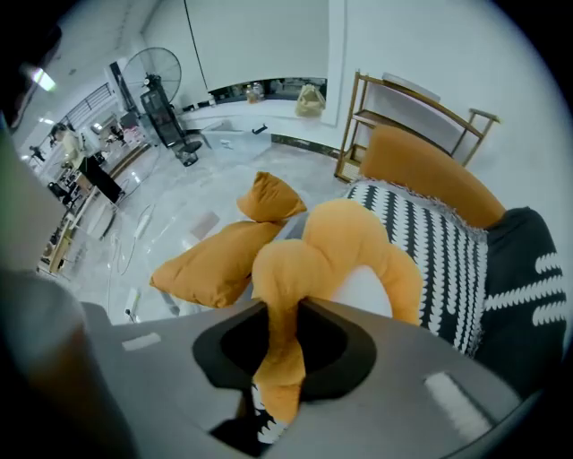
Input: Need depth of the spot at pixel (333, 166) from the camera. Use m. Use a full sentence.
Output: The distance between the lens and the spot at pixel (333, 166) is 1.02 metres.
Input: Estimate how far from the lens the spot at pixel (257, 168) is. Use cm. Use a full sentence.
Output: The spot at pixel (257, 168) is at a depth of 107 centimetres.
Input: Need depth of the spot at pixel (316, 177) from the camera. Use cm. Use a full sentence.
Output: In camera coordinates, the spot at pixel (316, 177) has a depth of 96 centimetres.
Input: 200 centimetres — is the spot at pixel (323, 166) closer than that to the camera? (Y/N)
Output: Y
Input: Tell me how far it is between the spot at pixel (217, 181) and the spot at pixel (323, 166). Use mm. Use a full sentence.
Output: The real-world distance between the spot at pixel (217, 181) and the spot at pixel (323, 166) is approximately 887 millimetres.
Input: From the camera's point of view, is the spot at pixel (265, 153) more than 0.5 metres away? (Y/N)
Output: Y
